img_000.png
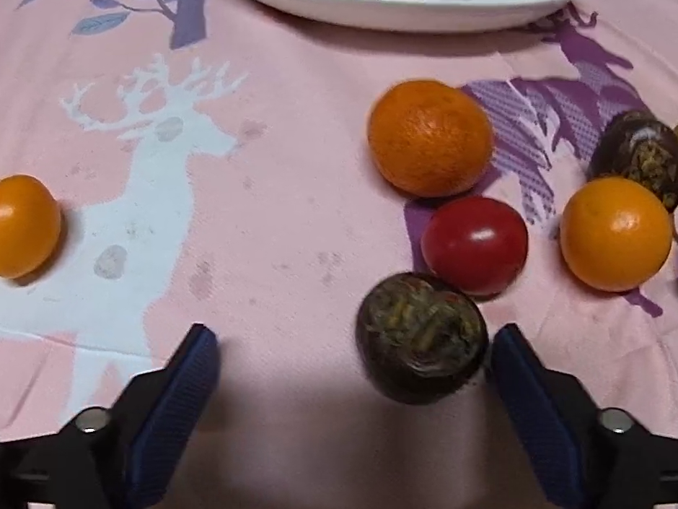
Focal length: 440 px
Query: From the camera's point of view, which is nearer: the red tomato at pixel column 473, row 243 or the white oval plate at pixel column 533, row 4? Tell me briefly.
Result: The red tomato, by the look of it.
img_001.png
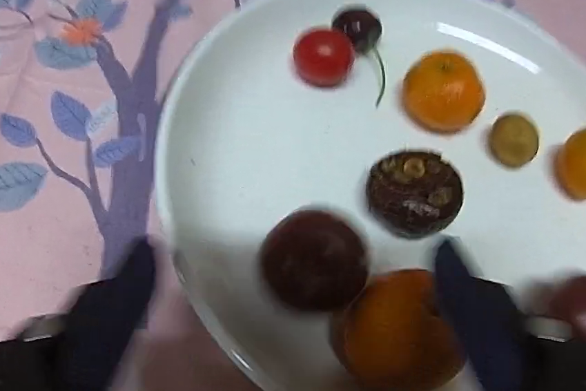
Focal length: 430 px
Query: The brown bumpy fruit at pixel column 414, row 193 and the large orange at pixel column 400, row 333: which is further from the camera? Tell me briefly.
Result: the brown bumpy fruit
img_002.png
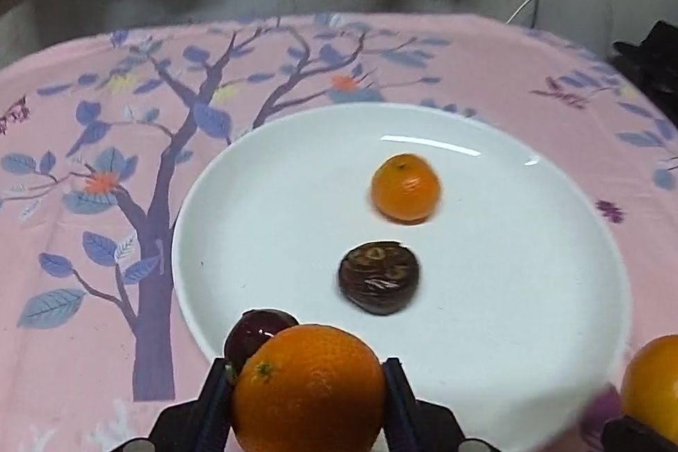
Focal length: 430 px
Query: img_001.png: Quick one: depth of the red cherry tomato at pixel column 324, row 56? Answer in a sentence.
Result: Its depth is about 20.7cm.
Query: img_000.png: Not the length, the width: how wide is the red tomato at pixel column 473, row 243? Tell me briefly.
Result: Just about 3.1cm.
